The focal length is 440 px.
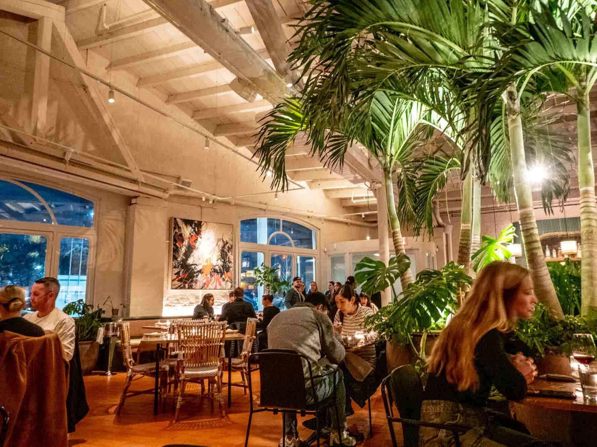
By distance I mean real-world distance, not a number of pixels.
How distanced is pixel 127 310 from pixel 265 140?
6.15 meters

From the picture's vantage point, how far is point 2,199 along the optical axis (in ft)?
25.5

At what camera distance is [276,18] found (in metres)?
4.82

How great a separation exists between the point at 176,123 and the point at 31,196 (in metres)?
3.39

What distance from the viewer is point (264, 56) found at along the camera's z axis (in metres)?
7.58

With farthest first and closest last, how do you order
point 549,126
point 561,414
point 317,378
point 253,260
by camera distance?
point 253,260, point 549,126, point 317,378, point 561,414

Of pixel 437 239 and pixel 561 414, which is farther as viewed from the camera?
pixel 437 239

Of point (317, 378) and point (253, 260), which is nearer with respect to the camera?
point (317, 378)

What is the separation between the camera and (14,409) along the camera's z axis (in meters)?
2.79

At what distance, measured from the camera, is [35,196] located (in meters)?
8.17

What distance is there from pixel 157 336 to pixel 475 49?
4.54 m

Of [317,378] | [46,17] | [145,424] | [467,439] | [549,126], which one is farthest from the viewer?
[46,17]

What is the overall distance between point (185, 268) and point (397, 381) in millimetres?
8614

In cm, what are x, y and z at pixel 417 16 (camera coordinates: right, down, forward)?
(74, -129, 273)

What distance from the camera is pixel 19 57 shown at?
6995 mm

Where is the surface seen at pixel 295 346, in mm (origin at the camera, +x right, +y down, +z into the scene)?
(-19, 914, 3259)

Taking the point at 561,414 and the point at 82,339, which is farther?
the point at 82,339

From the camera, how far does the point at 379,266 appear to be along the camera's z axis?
13.2 ft

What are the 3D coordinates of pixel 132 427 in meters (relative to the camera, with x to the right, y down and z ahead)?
(-1.59, 1.96, 4.26)

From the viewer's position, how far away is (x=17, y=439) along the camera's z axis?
2.85 metres

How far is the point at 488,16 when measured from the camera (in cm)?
268

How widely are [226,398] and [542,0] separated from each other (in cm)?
508

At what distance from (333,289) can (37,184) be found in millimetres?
5818
